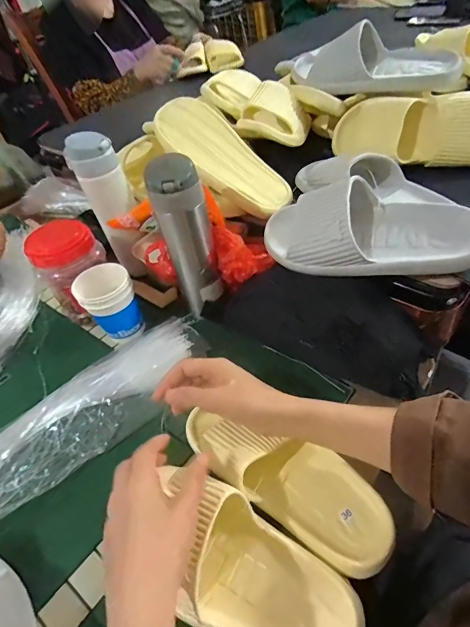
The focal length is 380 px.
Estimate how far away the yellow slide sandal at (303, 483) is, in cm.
38.6
